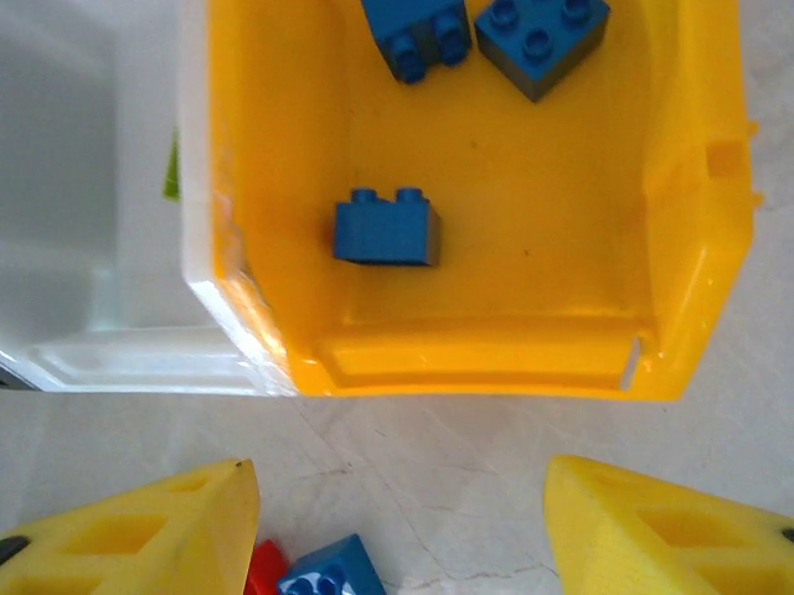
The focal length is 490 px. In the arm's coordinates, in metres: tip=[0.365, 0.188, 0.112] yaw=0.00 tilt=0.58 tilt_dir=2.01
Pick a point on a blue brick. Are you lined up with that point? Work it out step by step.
Blue brick: at (419, 34)
Where the gripper would land: (466, 404)
Error right in the picture: about -0.008 m
Error up in the picture: about 0.128 m
Picture right, in the arm's axes = (cos(yaw), sin(yaw)) = (cos(0.00), sin(0.00)) = (1.000, 0.000)
Picture up, in the arm's axes = (-sin(yaw), cos(yaw)) = (0.000, 1.000)
Move = error right * picture right + error up * picture up = -0.008 * (1.000, 0.000) + 0.128 * (0.000, 1.000) = (-0.008, 0.128) m
New position = tip + move = (0.365, 0.188) + (-0.008, 0.128) = (0.357, 0.316) m
Length of the move = sqrt((-0.008)^2 + 0.128^2) = 0.128 m
Lined up (within 0.02 m)? 0.128 >= 0.02, so no
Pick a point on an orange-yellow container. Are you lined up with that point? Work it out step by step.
Orange-yellow container: at (597, 205)
Where the gripper would land: (466, 404)
Error right in the picture: about 0.048 m
Error up in the picture: about 0.071 m
Picture right, in the arm's axes = (cos(yaw), sin(yaw)) = (cos(0.00), sin(0.00)) = (1.000, 0.000)
Picture up, in the arm's axes = (-sin(yaw), cos(yaw)) = (0.000, 1.000)
Move = error right * picture right + error up * picture up = 0.048 * (1.000, 0.000) + 0.071 * (0.000, 1.000) = (0.048, 0.071) m
New position = tip + move = (0.365, 0.188) + (0.048, 0.071) = (0.413, 0.259) m
Length of the move = sqrt(0.048^2 + 0.071^2) = 0.086 m
Lined up (within 0.02 m)? 0.086 >= 0.02, so no
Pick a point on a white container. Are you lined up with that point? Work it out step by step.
White container: at (101, 315)
Where the gripper would land: (466, 404)
Error right in the picture: about -0.158 m
Error up in the picture: about 0.037 m
Picture right, in the arm's axes = (cos(yaw), sin(yaw)) = (cos(0.00), sin(0.00)) = (1.000, 0.000)
Picture up, in the arm's axes = (-sin(yaw), cos(yaw)) = (0.000, 1.000)
Move = error right * picture right + error up * picture up = -0.158 * (1.000, 0.000) + 0.037 * (0.000, 1.000) = (-0.158, 0.037) m
New position = tip + move = (0.365, 0.188) + (-0.158, 0.037) = (0.207, 0.225) m
Length of the move = sqrt((-0.158)^2 + 0.037^2) = 0.162 m
Lined up (within 0.02 m)? 0.162 >= 0.02, so no
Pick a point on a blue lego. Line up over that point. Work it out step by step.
Blue lego: at (536, 40)
Where the gripper would land: (466, 404)
Error right in the picture: about 0.029 m
Error up in the picture: about 0.122 m
Picture right, in the arm's axes = (cos(yaw), sin(yaw)) = (cos(0.00), sin(0.00)) = (1.000, 0.000)
Picture up, in the arm's axes = (-sin(yaw), cos(yaw)) = (0.000, 1.000)
Move = error right * picture right + error up * picture up = 0.029 * (1.000, 0.000) + 0.122 * (0.000, 1.000) = (0.029, 0.122) m
New position = tip + move = (0.365, 0.188) + (0.029, 0.122) = (0.394, 0.310) m
Length of the move = sqrt(0.029^2 + 0.122^2) = 0.125 m
Lined up already (within 0.02 m)? 0.125 >= 0.02, so no
